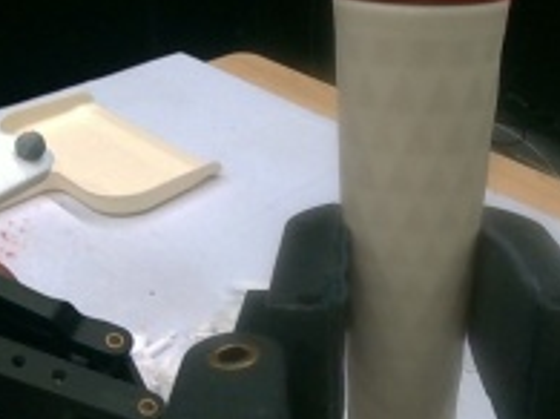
### What distance separates the spot at (406, 365) from the camera?
9.5 cm, roughly.

### Which of these is closer to the viewer: the spot at (357, 119) or the spot at (234, 121)?
That would be the spot at (357, 119).

### Does the spot at (38, 377) lie beyond 40 cm of the camera? Answer yes or no.
No.

